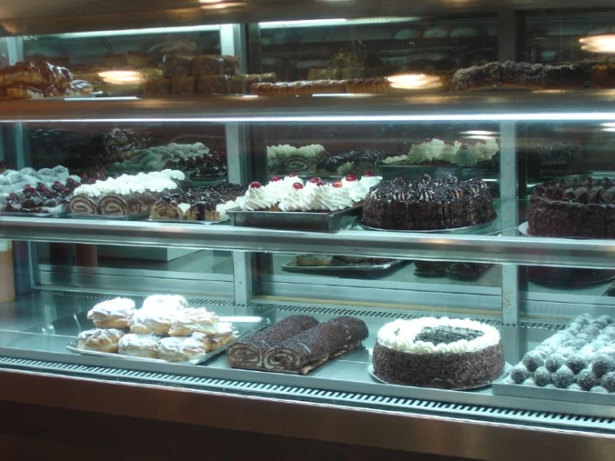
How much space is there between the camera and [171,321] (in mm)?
3342

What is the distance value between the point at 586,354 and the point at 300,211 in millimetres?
1130

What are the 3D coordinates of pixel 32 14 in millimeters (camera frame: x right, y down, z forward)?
(-1048, -824, 3117)

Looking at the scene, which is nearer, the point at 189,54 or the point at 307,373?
the point at 307,373

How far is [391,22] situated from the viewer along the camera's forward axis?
3.21 meters

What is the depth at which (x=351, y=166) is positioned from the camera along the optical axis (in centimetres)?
357

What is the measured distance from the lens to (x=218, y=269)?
392 centimetres

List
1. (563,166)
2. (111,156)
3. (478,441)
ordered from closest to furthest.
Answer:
(478,441)
(563,166)
(111,156)

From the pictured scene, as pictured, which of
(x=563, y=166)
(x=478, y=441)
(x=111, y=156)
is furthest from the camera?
(x=111, y=156)

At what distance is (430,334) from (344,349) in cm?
38

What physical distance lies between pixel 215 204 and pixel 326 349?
78 centimetres

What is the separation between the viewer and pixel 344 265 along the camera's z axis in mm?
3648

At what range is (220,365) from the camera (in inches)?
122

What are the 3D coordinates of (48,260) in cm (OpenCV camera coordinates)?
(-136, 16, 429)

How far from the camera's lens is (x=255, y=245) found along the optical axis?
3.01 m

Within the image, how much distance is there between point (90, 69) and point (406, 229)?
164 cm

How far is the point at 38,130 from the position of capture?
422 centimetres

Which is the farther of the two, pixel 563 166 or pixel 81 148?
pixel 81 148

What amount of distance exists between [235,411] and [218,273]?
1198 mm

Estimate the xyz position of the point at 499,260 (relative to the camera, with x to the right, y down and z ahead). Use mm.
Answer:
(619, 98, 2629)

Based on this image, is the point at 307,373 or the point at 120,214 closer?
the point at 307,373

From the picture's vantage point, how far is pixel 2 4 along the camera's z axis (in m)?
3.12

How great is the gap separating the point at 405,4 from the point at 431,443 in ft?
4.55
